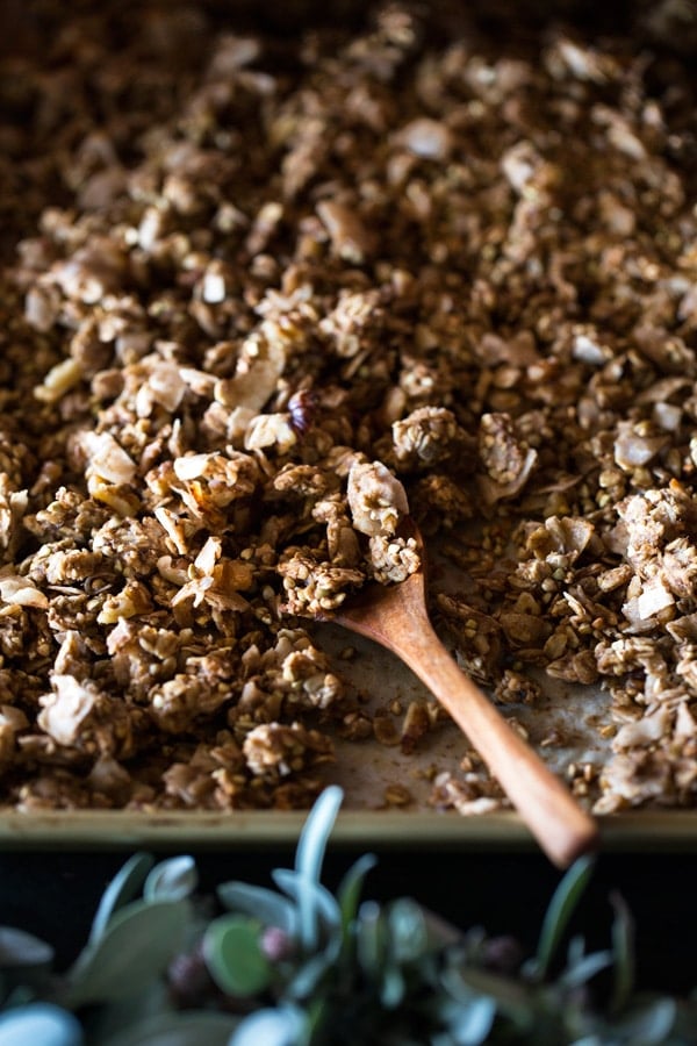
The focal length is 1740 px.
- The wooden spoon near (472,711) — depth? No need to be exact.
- Roughly 49 centimetres.
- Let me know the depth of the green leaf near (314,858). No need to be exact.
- 44 centimetres or so.
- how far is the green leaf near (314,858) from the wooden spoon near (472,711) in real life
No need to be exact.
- Approximately 7 centimetres.
